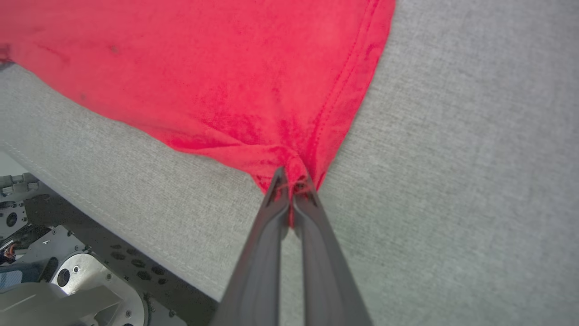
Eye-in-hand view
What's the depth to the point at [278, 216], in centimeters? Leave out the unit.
7.7
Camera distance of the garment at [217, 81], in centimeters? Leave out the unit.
13.6
